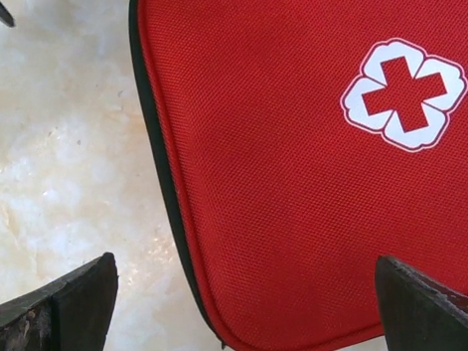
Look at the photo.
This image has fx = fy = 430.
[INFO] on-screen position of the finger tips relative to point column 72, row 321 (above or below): Above
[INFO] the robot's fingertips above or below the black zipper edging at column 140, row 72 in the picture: Below
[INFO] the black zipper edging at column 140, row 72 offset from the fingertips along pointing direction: 11.5 centimeters
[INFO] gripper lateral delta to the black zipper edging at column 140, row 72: Left: 5.6 centimeters
